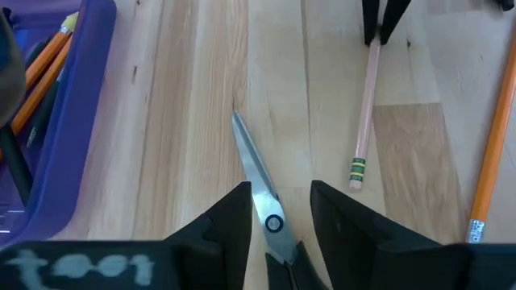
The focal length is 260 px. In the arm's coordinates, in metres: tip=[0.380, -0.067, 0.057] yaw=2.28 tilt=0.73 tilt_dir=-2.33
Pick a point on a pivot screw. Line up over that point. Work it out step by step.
Pivot screw: pixel (274, 223)
Going straight down, the gripper lands at: (285, 212)
Error right in the picture ≈ -0.007 m
Error up in the picture ≈ -0.006 m
Picture right, in the arm's axes = (cos(yaw), sin(yaw)) = (cos(2.28), sin(2.28)) = (-0.651, 0.759)
Picture up, in the arm's axes = (-sin(yaw), cos(yaw)) = (-0.759, -0.651)
Move = error right · picture right + error up · picture up = -0.007 · (-0.651, 0.759) + (-0.006) · (-0.759, -0.651) = (0.009, -0.001) m
Goal = tip + move = (0.380, -0.067) + (0.009, -0.001) = (0.389, -0.068) m
Distance to move = √(0.009² + (-0.001)²) = 0.009 m
Already lined up (within 0.02 m)? 0.009 < 0.02, so yes
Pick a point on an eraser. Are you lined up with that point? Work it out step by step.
Eraser: pixel (355, 184)
Going straight down, the gripper lands at: (285, 212)
Error right in the picture ≈ 0.046 m
Error up in the picture ≈ 0.016 m
Picture right, in the arm's axes = (cos(yaw), sin(yaw)) = (cos(2.28), sin(2.28)) = (-0.651, 0.759)
Picture up, in the arm's axes = (-sin(yaw), cos(yaw)) = (-0.759, -0.651)
Move = error right · picture right + error up · picture up = 0.046 · (-0.651, 0.759) + 0.016 · (-0.759, -0.651) = (-0.042, 0.024) m
Goal = tip + move = (0.380, -0.067) + (-0.042, 0.024) = (0.338, -0.043) m
Distance to move = √((-0.042)² + 0.024²) = 0.048 m
Lined up (within 0.02 m)? 0.048 ≥ 0.02, so no
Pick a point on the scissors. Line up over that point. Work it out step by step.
Scissors: pixel (260, 189)
Going straight down, the gripper lands at: (285, 212)
Error right in the picture ≈ -0.016 m
Error up in the picture ≈ 0.015 m
Picture right, in the arm's axes = (cos(yaw), sin(yaw)) = (cos(2.28), sin(2.28)) = (-0.651, 0.759)
Picture up, in the arm's axes = (-sin(yaw), cos(yaw)) = (-0.759, -0.651)
Move = error right · picture right + error up · picture up = -0.016 · (-0.651, 0.759) + 0.015 · (-0.759, -0.651) = (-0.001, -0.022) m
Goal = tip + move = (0.380, -0.067) + (-0.001, -0.022) = (0.379, -0.089) m
Distance to move = √((-0.001)² + (-0.022)²) = 0.022 m
Already lined up (within 0.02 m)? 0.022 ≥ 0.02, so no
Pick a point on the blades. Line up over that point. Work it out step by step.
Blades: pixel (246, 149)
Going straight down, the gripper lands at: (285, 212)
Error right in the picture ≈ -0.025 m
Error up in the picture ≈ 0.043 m
Picture right, in the arm's axes = (cos(yaw), sin(yaw)) = (cos(2.28), sin(2.28)) = (-0.651, 0.759)
Picture up, in the arm's axes = (-sin(yaw), cos(yaw)) = (-0.759, -0.651)
Move = error right · picture right + error up · picture up = -0.025 · (-0.651, 0.759) + 0.043 · (-0.759, -0.651) = (-0.016, -0.047) m
Goal = tip + move = (0.380, -0.067) + (-0.016, -0.047) = (0.364, -0.114) m
Distance to move = √((-0.016)² + (-0.047)²) = 0.050 m
Already lined up (within 0.02 m)? 0.050 ≥ 0.02, so no
